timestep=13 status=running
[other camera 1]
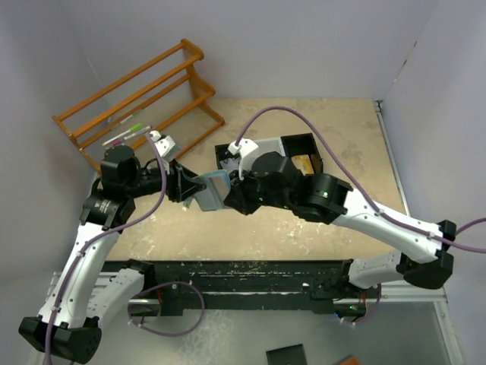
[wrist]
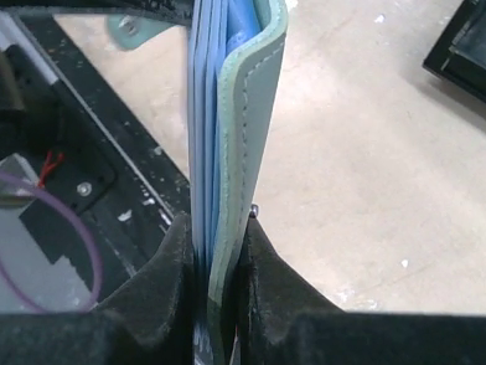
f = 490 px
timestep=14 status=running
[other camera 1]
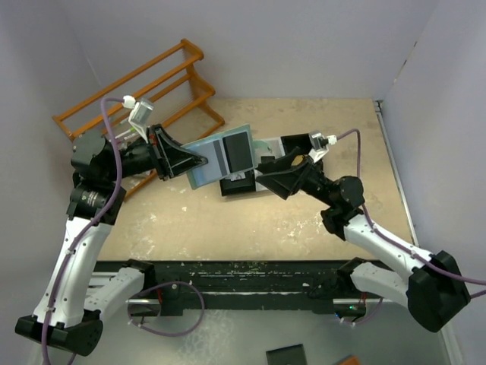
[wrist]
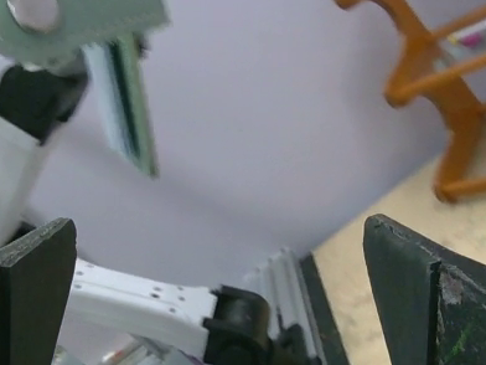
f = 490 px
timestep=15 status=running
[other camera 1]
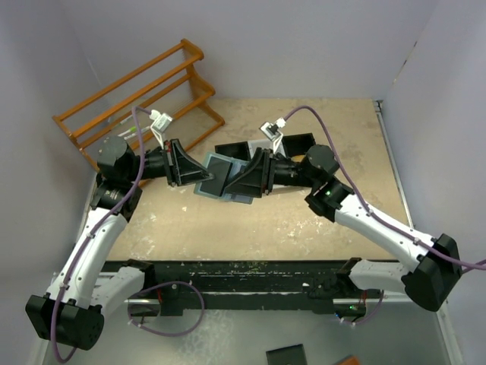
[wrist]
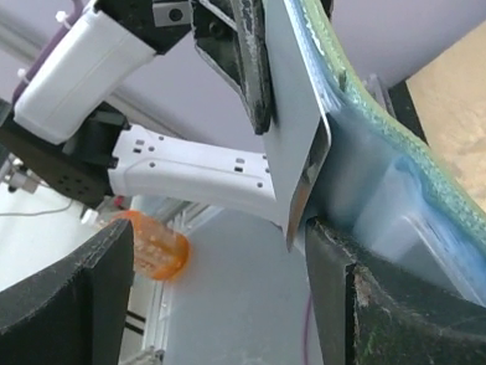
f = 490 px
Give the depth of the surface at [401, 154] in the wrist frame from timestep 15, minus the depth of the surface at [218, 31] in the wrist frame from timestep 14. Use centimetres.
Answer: -60.8
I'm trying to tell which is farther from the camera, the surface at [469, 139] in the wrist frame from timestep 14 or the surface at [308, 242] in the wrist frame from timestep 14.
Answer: surface at [308, 242] in the wrist frame from timestep 14
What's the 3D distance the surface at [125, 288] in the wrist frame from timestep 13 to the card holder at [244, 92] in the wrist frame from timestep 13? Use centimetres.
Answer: 4.2
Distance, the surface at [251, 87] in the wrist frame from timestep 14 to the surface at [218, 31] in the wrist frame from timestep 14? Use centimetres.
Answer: 9.7
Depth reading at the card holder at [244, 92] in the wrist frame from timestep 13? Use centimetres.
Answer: 7.6
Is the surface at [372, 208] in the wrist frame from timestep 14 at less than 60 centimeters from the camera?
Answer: Nope.
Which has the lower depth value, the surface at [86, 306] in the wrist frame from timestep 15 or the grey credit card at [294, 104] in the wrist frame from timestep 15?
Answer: surface at [86, 306] in the wrist frame from timestep 15
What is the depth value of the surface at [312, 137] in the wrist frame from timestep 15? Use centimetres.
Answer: 11.8
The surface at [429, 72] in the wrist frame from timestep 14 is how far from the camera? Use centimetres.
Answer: 60.5
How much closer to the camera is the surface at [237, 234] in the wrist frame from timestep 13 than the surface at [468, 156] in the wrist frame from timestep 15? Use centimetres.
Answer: 45.8
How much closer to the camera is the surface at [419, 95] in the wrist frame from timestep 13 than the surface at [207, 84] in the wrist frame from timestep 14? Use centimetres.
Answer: 32.7
